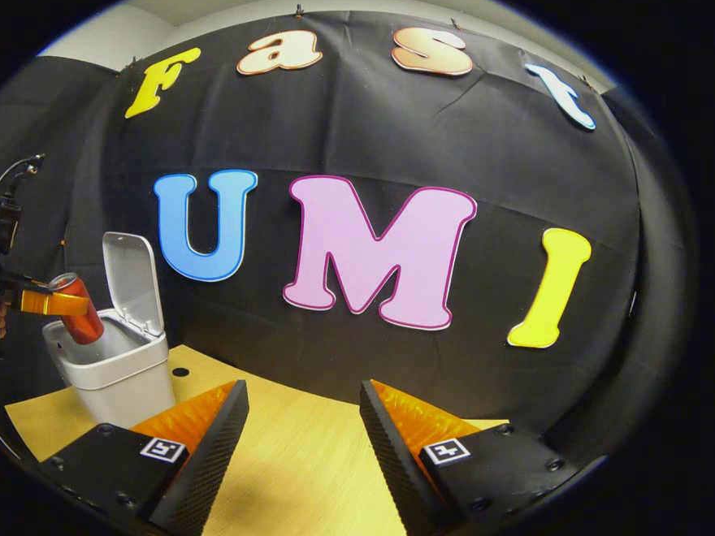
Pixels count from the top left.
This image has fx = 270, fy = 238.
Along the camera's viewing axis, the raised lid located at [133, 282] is 367 mm out.
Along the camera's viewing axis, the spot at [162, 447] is 49 mm out.
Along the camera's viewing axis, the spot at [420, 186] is 486 mm out.
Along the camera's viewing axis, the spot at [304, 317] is 605 mm out.
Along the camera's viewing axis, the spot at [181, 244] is 610 mm out.
